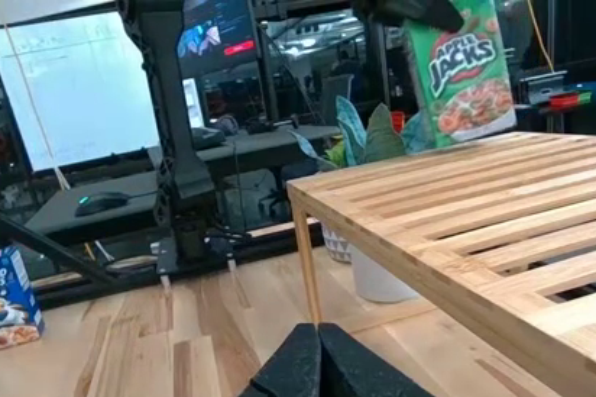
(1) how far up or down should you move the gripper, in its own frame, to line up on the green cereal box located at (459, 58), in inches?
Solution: 3.1 inches up
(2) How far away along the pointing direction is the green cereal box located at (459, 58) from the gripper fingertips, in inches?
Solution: approx. 14.1 inches
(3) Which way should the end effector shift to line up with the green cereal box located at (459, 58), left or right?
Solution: right
